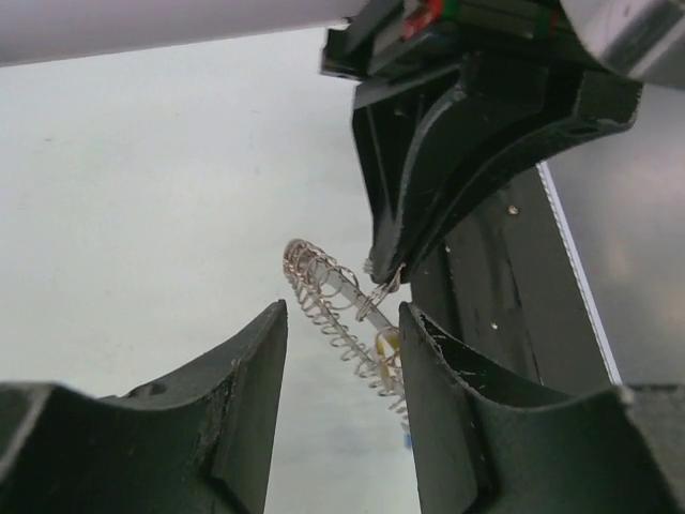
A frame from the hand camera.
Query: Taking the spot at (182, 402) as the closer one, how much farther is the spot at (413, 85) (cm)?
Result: Something like 5.8 cm.
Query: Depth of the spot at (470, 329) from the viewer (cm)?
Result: Looks like 39.3 cm.
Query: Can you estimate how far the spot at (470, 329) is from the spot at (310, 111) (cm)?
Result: Somewhere around 34.0 cm.
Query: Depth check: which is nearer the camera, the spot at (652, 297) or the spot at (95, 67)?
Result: The spot at (652, 297), it seems.
